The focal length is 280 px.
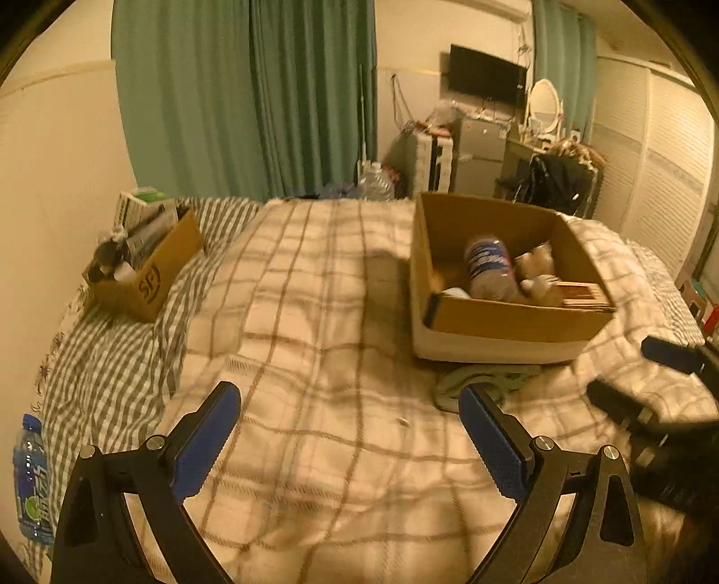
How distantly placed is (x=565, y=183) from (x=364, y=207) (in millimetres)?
1308

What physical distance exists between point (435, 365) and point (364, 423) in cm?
11.3

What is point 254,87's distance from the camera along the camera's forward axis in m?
1.509

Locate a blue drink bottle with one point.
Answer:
(29,481)

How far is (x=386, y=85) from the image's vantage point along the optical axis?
1605mm

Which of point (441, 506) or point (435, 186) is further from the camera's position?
point (435, 186)

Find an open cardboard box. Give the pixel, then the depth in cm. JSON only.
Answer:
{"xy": [503, 321], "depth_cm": 21.0}

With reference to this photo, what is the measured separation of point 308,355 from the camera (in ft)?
0.868

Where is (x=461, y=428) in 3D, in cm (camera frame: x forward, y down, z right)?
(23.4, 11.7, 10.9)

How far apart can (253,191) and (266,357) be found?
6.035 feet

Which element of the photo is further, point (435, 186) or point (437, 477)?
point (435, 186)

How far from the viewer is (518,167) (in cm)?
169.6

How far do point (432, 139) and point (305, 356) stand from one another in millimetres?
1830

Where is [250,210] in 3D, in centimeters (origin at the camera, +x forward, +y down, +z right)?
(52.9, -20.3, -20.5)

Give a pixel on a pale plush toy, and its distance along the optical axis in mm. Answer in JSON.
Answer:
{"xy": [534, 270], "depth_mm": 303}

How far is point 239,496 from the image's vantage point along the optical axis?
146mm

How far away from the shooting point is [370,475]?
0.593ft

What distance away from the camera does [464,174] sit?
1727mm

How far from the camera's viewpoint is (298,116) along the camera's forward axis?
1782 mm

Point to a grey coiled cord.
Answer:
(480, 382)

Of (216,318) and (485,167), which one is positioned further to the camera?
(485,167)
